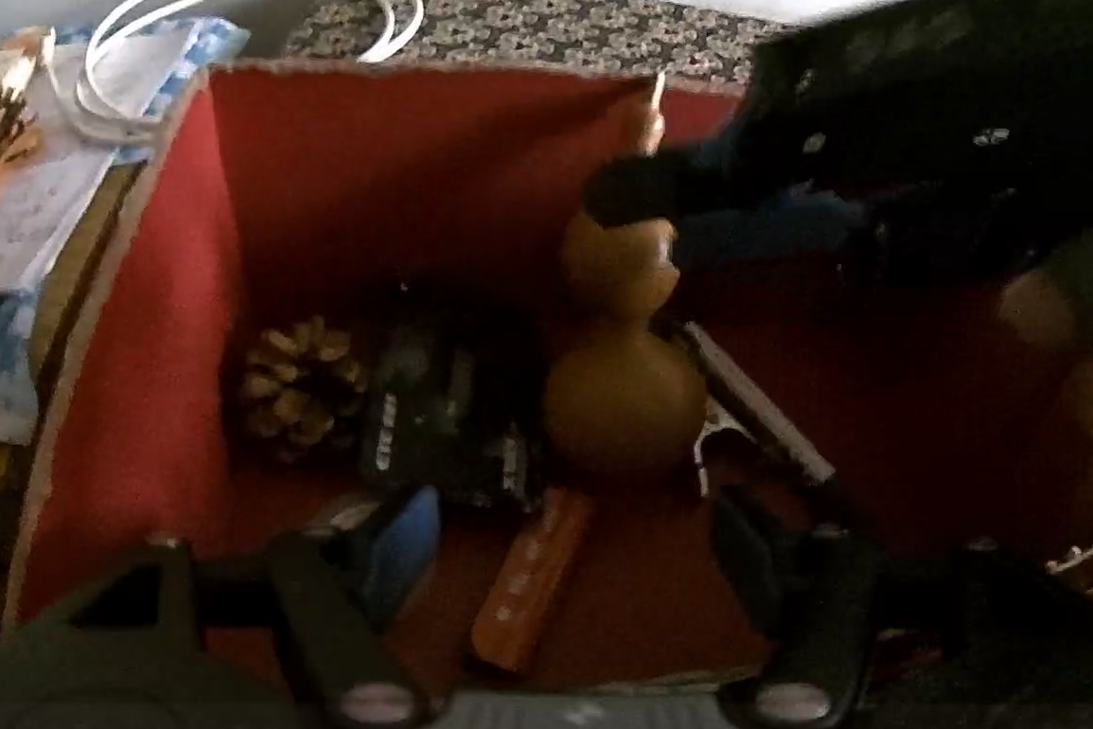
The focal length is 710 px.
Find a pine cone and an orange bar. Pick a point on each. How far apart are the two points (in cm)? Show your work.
Pine cone: pixel (303, 388), depth ≈ 22.3 cm
Orange bar: pixel (535, 577), depth ≈ 21.6 cm
Offset across the image ≈ 9.9 cm
Depth offset = 22.3 - 21.6 = 0.7 cm
Total distance = sqrt(offset across the image^2 + depth offset^2) = sqrt(9.9^2 + 0.7^2) = 9.9 cm
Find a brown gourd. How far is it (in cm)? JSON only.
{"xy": [625, 360], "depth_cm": 22.6}
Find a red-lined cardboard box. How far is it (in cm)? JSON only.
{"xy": [123, 360], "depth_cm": 13.3}
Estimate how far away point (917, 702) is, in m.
0.056
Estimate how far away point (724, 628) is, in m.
0.225
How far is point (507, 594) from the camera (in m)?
0.210
